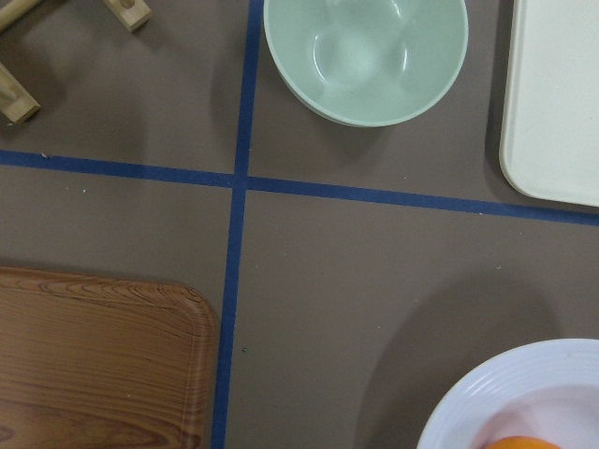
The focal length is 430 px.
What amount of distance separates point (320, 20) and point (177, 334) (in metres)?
0.248

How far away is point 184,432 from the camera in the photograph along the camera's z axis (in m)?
0.304

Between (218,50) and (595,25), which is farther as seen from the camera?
(595,25)

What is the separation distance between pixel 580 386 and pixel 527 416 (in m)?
0.044

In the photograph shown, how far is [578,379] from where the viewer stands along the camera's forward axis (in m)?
0.313

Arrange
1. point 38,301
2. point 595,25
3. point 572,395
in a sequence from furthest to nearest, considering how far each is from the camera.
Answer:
point 595,25 > point 572,395 > point 38,301

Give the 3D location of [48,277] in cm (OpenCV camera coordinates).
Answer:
(-17.1, 3.5, 29.6)

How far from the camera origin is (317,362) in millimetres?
330

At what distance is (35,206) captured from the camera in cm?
30.6

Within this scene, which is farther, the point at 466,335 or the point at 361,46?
the point at 466,335

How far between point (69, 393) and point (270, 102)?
0.249 m

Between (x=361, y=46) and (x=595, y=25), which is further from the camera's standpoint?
(x=595, y=25)

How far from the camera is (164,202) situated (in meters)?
0.317

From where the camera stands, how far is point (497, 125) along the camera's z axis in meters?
0.348

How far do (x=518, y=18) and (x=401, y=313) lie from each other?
250mm

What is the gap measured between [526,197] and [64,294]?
355mm

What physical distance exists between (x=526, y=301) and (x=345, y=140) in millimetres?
196

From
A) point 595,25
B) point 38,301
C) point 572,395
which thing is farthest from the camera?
point 595,25

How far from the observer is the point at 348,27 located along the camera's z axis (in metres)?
0.322

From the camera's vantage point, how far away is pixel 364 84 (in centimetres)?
32.4

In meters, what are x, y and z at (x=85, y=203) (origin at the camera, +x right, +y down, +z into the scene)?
(-0.153, -0.016, 0.311)

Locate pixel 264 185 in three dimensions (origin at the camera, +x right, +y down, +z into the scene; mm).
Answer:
(-26, -31, 327)

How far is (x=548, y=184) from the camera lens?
0.350 metres
